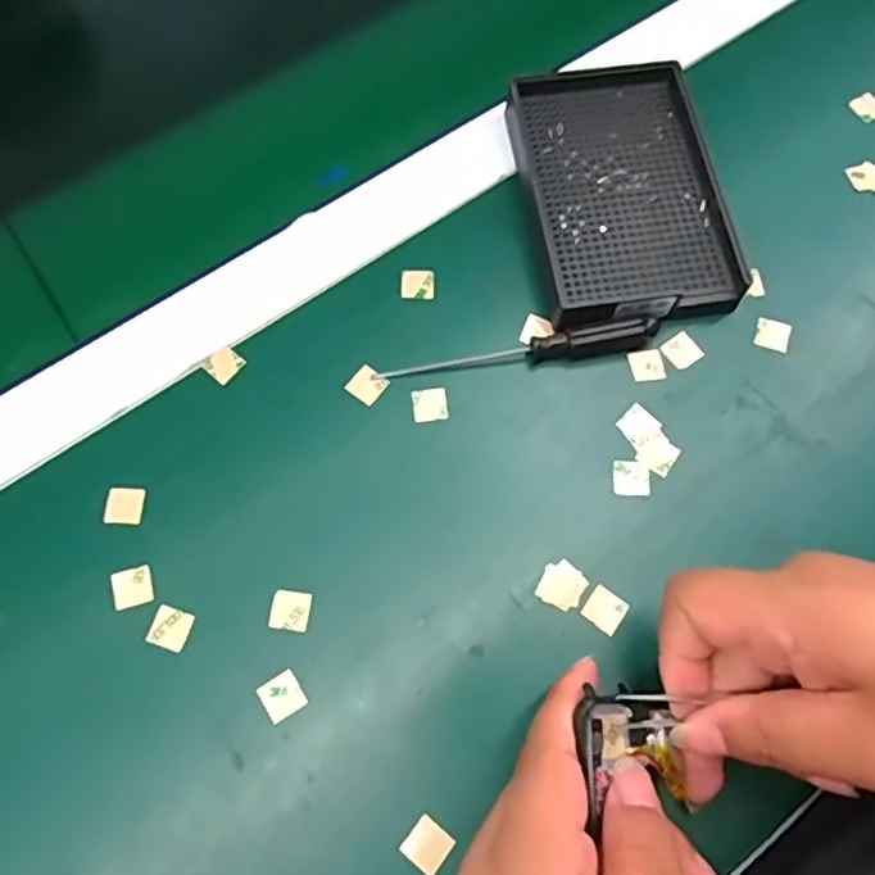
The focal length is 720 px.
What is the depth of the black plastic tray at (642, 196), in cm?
36.1
